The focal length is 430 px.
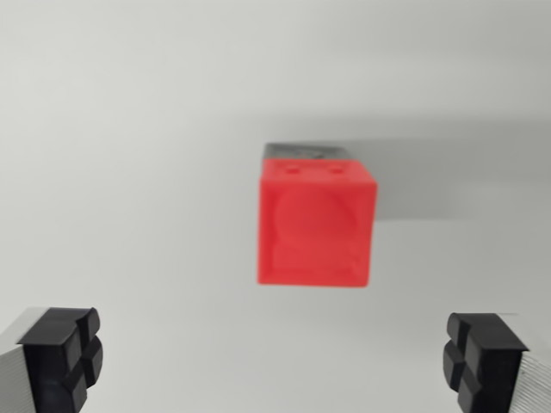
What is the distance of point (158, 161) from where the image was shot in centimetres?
30.0

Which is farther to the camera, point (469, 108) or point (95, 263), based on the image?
point (95, 263)

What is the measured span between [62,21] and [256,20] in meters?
0.121

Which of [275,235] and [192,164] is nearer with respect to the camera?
[275,235]

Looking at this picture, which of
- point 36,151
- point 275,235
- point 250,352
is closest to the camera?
point 275,235

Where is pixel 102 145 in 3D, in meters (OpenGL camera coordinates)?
(-0.122, 0.042, -0.297)

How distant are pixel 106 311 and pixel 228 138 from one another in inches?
6.43

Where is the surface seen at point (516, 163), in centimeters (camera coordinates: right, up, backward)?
(16.1, 3.0, -30.2)

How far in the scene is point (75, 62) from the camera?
0.282 meters

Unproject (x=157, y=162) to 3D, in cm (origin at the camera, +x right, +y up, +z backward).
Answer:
(-8.6, 3.2, -30.0)

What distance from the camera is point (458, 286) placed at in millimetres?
328

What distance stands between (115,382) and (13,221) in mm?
147

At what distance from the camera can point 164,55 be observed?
0.281 meters

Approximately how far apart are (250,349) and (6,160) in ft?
0.726

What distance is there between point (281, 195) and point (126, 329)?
20.8 centimetres

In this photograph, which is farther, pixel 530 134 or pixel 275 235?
pixel 530 134

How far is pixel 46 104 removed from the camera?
289mm

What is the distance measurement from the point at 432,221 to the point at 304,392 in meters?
0.171

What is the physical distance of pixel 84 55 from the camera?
0.281m

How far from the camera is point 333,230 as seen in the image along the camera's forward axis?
0.203 metres

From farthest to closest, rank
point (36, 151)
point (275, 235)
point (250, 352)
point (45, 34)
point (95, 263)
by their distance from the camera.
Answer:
1. point (250, 352)
2. point (95, 263)
3. point (36, 151)
4. point (45, 34)
5. point (275, 235)

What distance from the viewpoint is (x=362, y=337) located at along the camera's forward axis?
0.340m

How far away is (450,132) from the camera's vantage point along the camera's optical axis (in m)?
0.296
